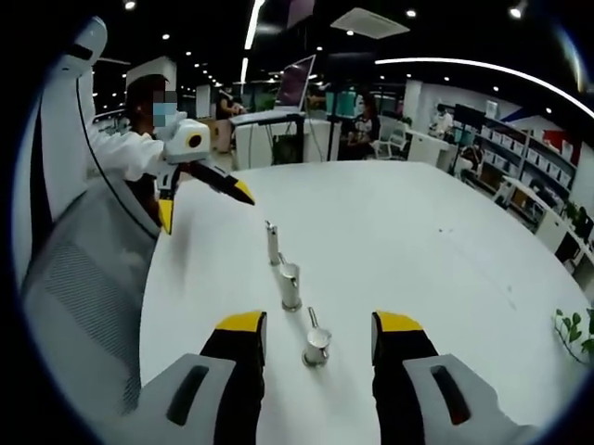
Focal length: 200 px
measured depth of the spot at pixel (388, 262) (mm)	299
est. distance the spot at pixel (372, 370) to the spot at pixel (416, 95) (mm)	6046
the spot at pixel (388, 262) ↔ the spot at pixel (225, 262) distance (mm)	255
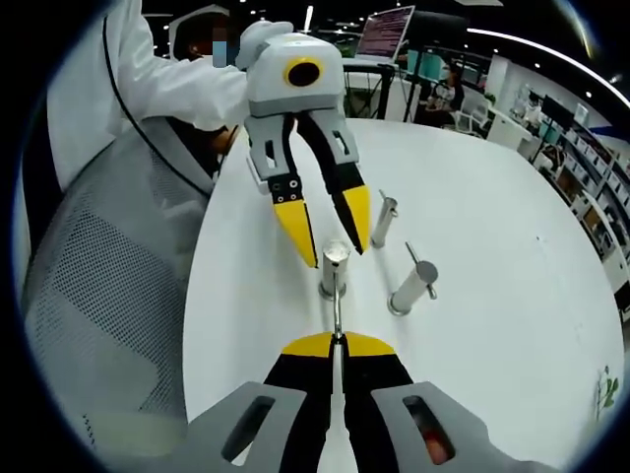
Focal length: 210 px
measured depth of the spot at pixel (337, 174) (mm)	151
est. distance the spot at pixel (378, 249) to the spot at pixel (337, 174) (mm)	112
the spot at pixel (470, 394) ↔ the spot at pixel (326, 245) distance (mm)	201
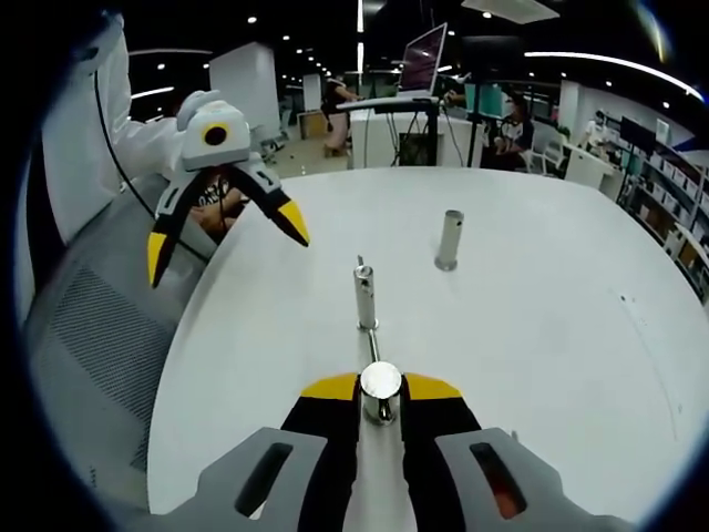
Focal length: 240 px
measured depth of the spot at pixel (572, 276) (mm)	230
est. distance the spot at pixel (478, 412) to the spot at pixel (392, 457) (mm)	68
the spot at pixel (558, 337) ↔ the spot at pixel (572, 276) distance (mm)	120
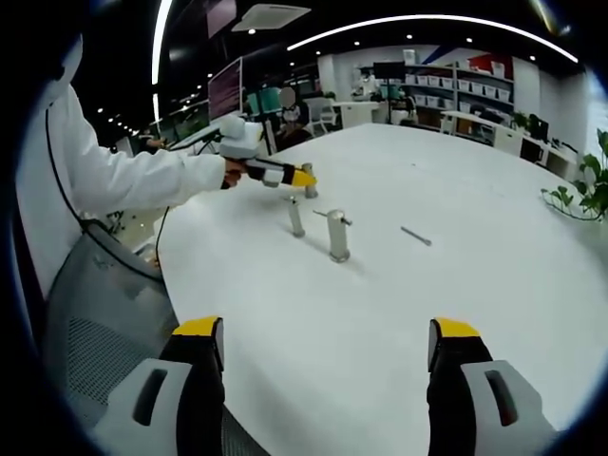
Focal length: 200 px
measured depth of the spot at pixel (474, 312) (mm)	156
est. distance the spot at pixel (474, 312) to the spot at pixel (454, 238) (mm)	121
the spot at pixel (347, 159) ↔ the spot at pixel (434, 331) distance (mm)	508
